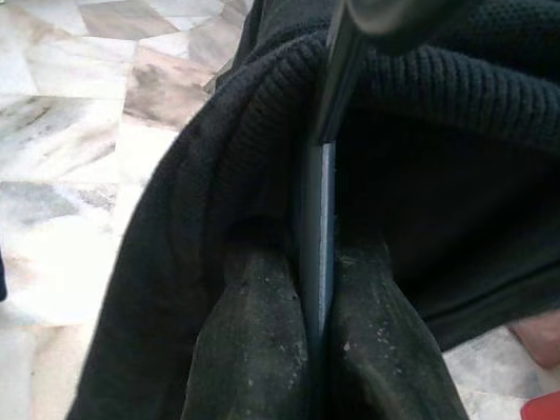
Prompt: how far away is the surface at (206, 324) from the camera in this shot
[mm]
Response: 64 mm.

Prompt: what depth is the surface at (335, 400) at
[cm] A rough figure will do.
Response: 6 cm.

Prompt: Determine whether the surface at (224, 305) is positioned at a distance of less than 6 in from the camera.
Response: Yes.

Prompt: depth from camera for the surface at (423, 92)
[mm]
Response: 69 mm.

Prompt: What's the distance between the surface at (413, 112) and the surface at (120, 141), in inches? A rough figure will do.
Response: 44 in.

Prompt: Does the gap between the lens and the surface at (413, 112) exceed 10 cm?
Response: No.

